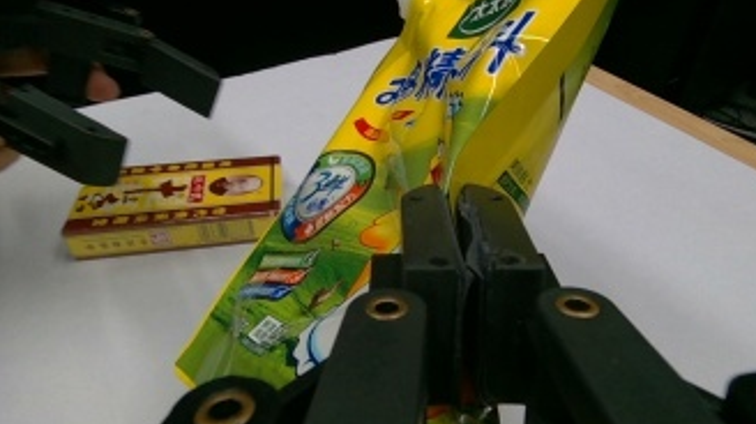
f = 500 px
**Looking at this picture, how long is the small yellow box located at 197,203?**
Roughly 11.9 cm at its longest.

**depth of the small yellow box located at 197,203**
Close to 29.9 cm.

